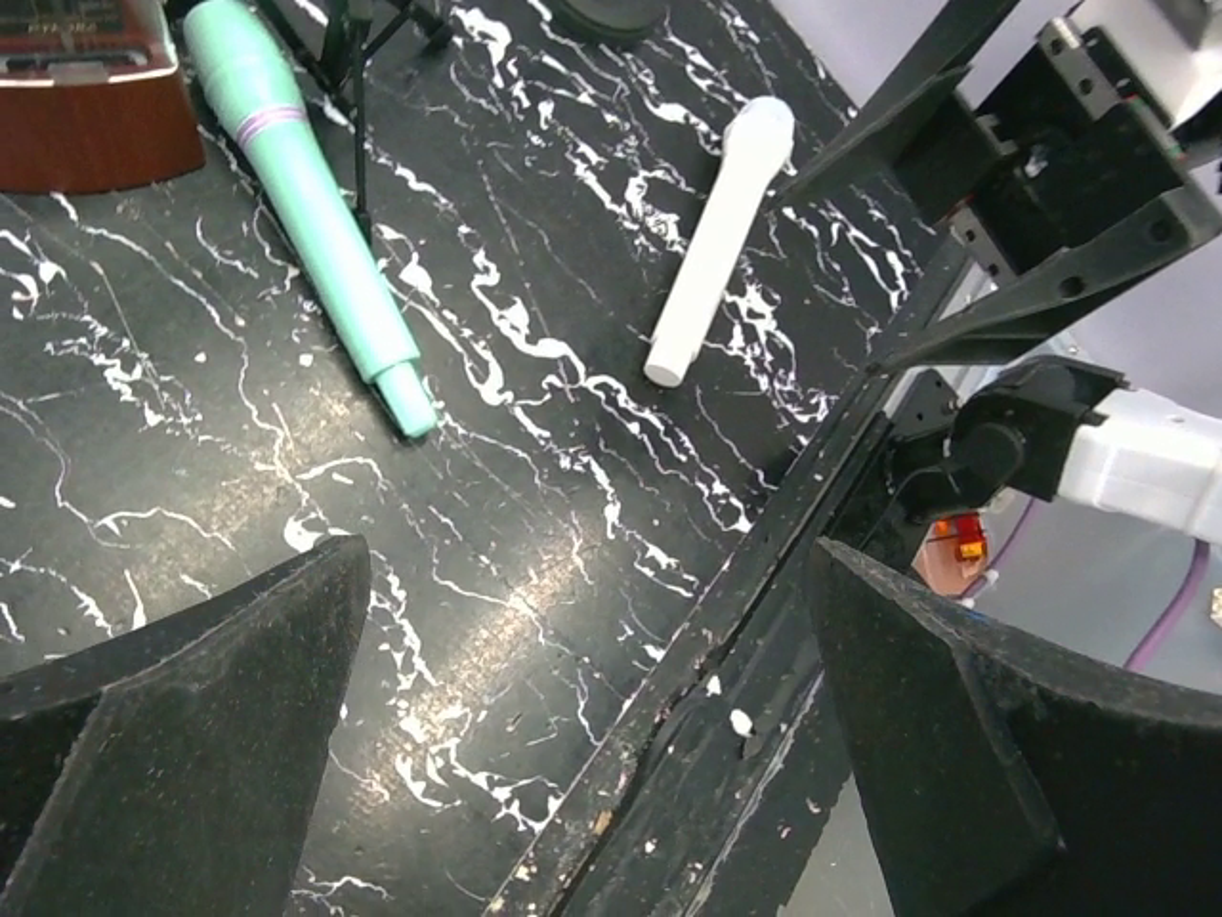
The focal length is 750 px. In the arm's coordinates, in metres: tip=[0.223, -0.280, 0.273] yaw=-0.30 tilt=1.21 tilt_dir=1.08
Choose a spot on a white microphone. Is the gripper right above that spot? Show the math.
White microphone: at (722, 239)
Spot straight below the gripper: (358, 635)
Offset right in the picture: about 0.200 m
Offset up in the picture: about 0.260 m
Picture right, in the arm's axes = (cos(yaw), sin(yaw)) = (cos(-0.30), sin(-0.30)) = (0.955, -0.296)
Picture up, in the arm's axes = (-sin(yaw), cos(yaw)) = (0.296, 0.955)
Move = offset right * picture right + offset up * picture up = 0.200 * (0.955, -0.296) + 0.260 * (0.296, 0.955) = (0.268, 0.189) m
Goal = tip + move = (0.223, -0.280) + (0.268, 0.189) = (0.491, -0.091) m
Length of the move = sqrt(0.268^2 + 0.189^2) = 0.328 m
Lined up (within 0.02 m)? 0.328 >= 0.02, so no
